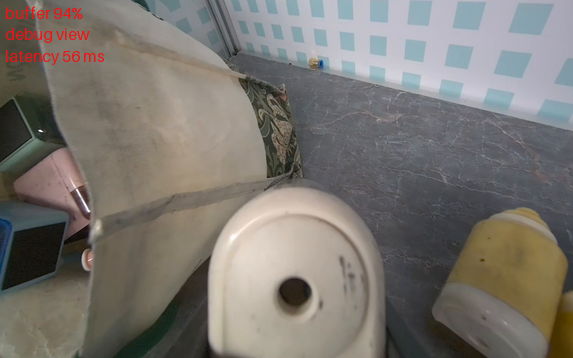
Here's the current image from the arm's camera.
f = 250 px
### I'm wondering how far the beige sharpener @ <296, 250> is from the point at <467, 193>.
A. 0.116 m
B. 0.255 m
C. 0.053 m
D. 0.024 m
B. 0.255 m

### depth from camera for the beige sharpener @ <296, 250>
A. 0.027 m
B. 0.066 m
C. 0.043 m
B. 0.066 m

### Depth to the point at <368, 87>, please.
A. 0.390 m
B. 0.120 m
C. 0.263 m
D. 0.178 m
A. 0.390 m

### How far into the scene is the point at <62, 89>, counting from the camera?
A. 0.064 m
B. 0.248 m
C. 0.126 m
C. 0.126 m

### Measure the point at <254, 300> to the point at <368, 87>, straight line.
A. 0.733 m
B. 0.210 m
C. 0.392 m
C. 0.392 m

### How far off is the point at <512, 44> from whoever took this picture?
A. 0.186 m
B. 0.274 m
B. 0.274 m

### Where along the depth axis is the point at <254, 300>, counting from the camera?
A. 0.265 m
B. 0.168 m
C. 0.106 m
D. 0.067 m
D. 0.067 m

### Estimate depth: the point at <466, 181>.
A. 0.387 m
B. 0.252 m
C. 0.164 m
B. 0.252 m

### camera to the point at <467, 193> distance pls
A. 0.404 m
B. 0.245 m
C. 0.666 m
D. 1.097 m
B. 0.245 m

